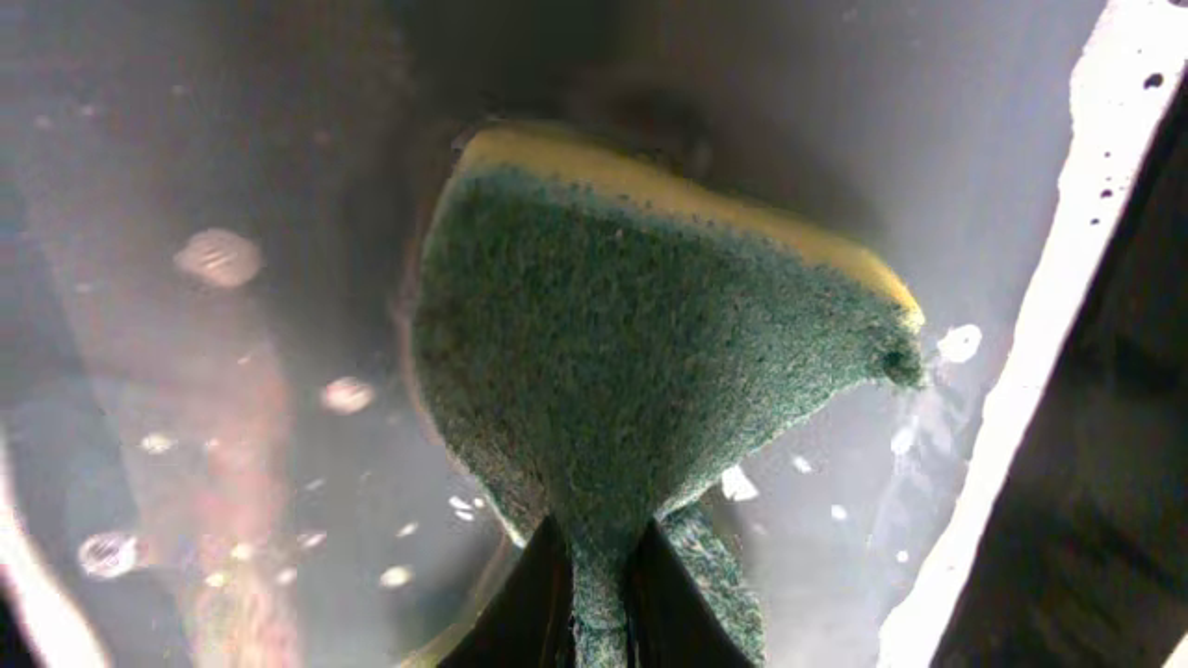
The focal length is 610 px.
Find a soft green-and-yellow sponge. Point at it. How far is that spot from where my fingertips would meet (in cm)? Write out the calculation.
Where the fingertips would meet: at (592, 548), depth: about 9.5 cm
Soft green-and-yellow sponge: at (630, 353), depth: about 8.2 cm
Forward = object depth - fingertip depth = 8.2 - 9.5 = -1.3 cm
Right of the fingertips: about 0.5 cm
Down from the fingertips: about -3.1 cm
Total distance = sqrt(forward^2 + right^2 + down^2) = sqrt((-1.3)^2 + 0.5^2 + (-3.1)^2) = 3.4 cm
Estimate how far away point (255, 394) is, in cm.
9.3
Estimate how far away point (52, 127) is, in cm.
7.4
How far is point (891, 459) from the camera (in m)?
0.112
